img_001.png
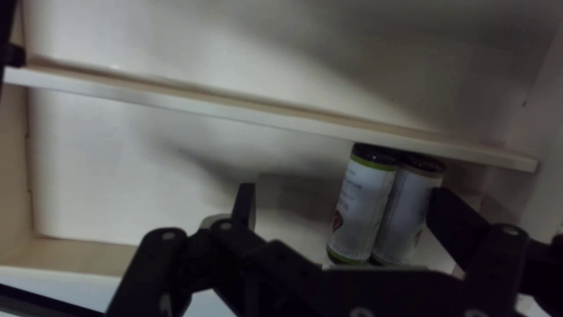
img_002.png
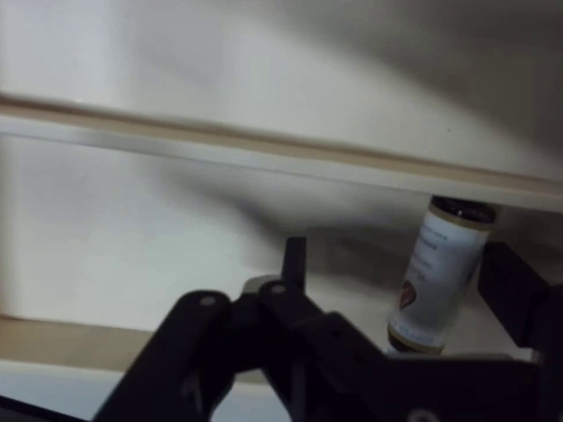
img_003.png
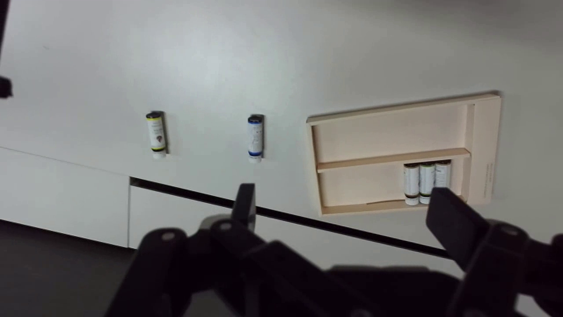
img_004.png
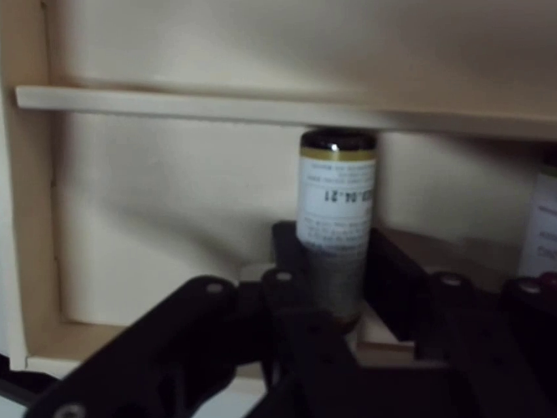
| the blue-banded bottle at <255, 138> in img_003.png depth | 54 centimetres |
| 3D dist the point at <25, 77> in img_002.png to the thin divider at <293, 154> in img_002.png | 10 centimetres |
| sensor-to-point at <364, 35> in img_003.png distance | 48 centimetres |
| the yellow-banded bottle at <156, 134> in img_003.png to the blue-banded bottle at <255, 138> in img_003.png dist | 17 centimetres |
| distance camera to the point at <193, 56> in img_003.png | 51 centimetres |
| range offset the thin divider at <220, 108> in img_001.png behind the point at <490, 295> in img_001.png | 7 centimetres |
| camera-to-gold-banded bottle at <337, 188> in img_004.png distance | 14 centimetres |
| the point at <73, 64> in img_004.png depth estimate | 16 centimetres |
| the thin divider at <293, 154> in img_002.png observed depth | 15 centimetres |
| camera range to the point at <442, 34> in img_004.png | 16 centimetres |
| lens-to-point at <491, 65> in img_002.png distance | 15 centimetres |
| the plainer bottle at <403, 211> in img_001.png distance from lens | 16 centimetres |
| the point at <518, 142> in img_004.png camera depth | 16 centimetres |
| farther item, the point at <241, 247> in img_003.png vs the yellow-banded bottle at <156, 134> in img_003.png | the yellow-banded bottle at <156, 134> in img_003.png |
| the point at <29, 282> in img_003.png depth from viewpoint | 61 centimetres |
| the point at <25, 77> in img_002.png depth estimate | 16 centimetres |
